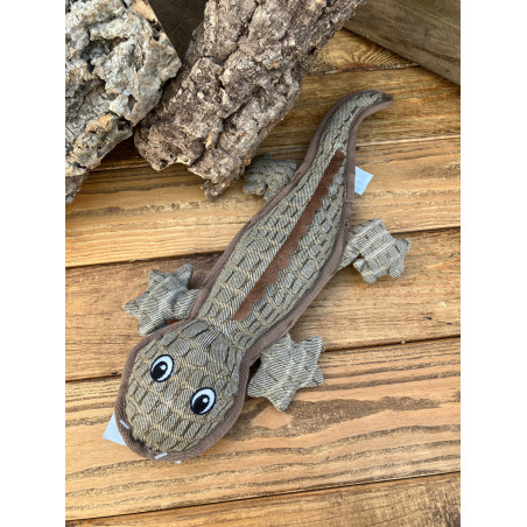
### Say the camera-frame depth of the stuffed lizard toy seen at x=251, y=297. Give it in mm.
About 847 millimeters.

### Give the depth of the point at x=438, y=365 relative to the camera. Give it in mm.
About 921 millimeters.

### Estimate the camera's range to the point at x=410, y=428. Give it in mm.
About 894 millimeters.

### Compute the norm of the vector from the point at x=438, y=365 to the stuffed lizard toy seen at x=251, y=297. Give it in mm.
About 252 millimeters.

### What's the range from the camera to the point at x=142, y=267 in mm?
About 932 millimeters.

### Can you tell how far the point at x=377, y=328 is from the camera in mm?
About 928 millimeters.

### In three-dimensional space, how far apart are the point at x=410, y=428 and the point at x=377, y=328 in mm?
About 125 millimeters.

